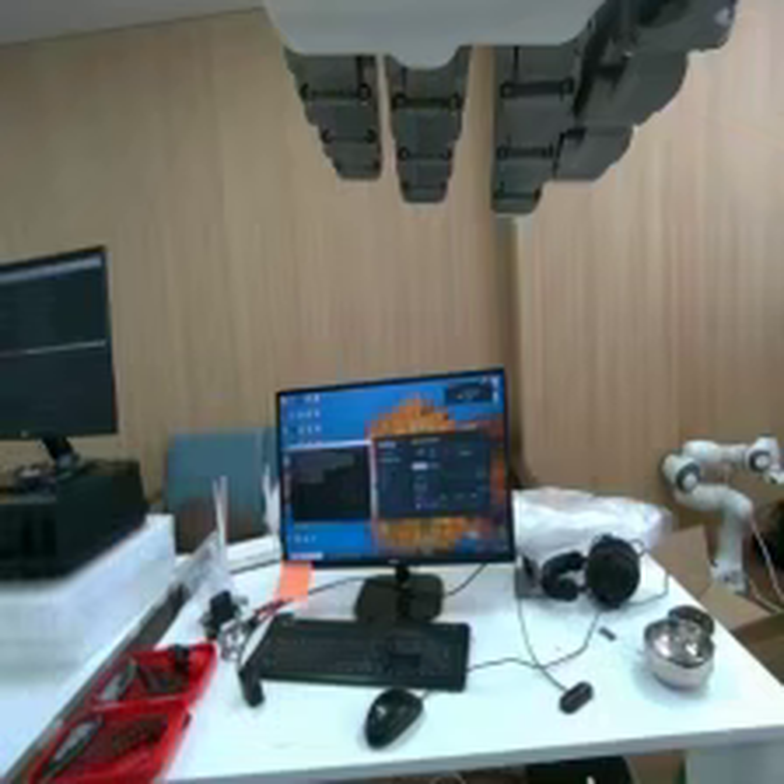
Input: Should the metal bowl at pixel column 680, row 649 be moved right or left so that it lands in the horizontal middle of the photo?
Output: Left
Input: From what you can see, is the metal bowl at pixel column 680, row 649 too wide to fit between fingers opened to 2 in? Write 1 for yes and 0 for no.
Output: 1
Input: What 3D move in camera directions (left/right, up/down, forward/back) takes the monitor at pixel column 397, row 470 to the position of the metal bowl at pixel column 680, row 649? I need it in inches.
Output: 19.1 in to the right; 7.6 in down; 11.8 in back
